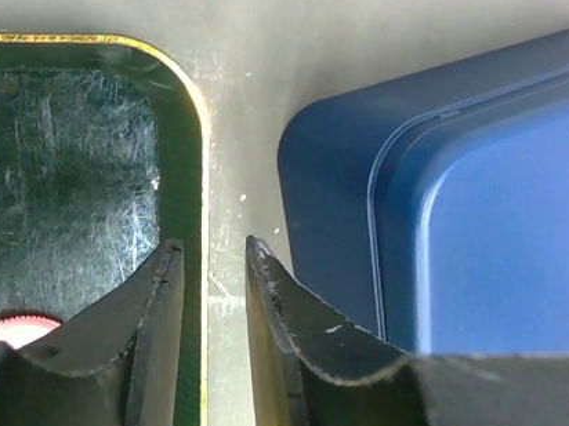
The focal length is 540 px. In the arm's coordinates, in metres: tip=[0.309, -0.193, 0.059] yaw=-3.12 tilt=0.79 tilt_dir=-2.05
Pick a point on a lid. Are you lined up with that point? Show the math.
Lid: at (510, 196)
Where the gripper would land, going straight down: (171, 223)
Gap right in the picture ≈ 0.082 m
Gap up in the picture ≈ 0.013 m
Picture right, in the arm's axes = (cos(yaw), sin(yaw)) = (cos(-3.12), sin(-3.12)) = (-1.000, -0.022)
Picture up, in the arm's axes = (-sin(yaw), cos(yaw)) = (0.022, -1.000)
Move = gap right * picture right + gap up * picture up = 0.082 * (-1.000, -0.022) + 0.013 * (0.022, -1.000) = (-0.082, -0.015) m
Target = tip + move = (0.309, -0.193) + (-0.082, -0.015) = (0.227, -0.208) m
Distance to move = sqrt((-0.082)^2 + (-0.015)^2) = 0.083 m
Lined up (within 0.02 m)? 0.083 >= 0.02, so no
